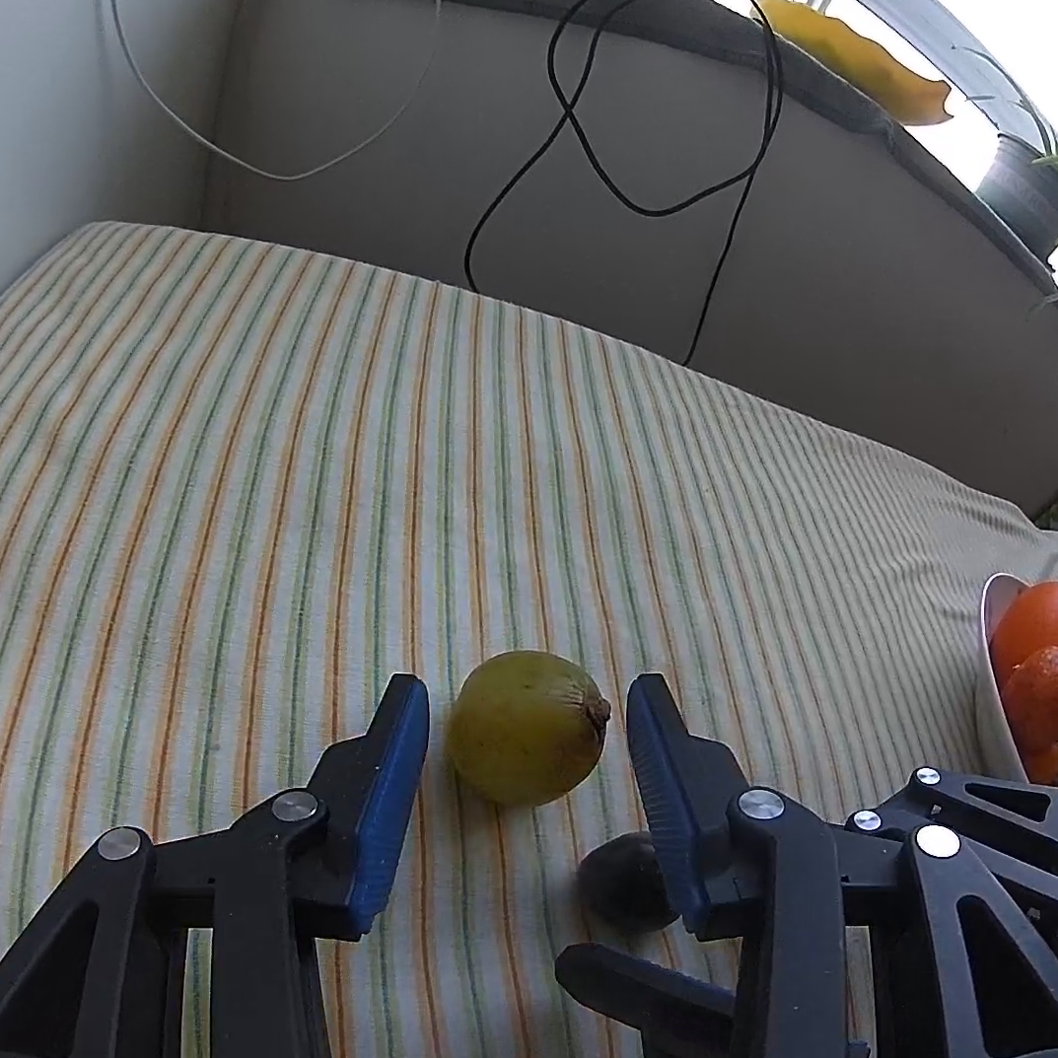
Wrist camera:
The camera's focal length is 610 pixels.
(1) Does the round yellow-green fruit fit in 7.5 centimeters of space side to side?
Solution: yes
(2) From where this photo was taken, how far away is the striped cloth? Use a full sentence.
Solution: The striped cloth is at a depth of 12.7 centimeters.
(3) How far is the round yellow-green fruit at column 527, row 723 from the striped cloth at column 143, row 549? Use a full sentence.
Solution: A string stretched from the round yellow-green fruit at column 527, row 723 to the striped cloth at column 143, row 549 would measure 10.0 centimeters.
